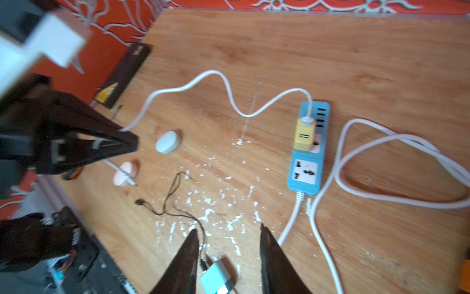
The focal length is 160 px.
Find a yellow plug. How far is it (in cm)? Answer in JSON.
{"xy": [304, 132], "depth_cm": 27.2}
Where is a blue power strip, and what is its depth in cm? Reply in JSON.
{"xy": [304, 180], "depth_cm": 27.3}
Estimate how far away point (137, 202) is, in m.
0.397
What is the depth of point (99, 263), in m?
0.379
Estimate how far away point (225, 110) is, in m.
0.411
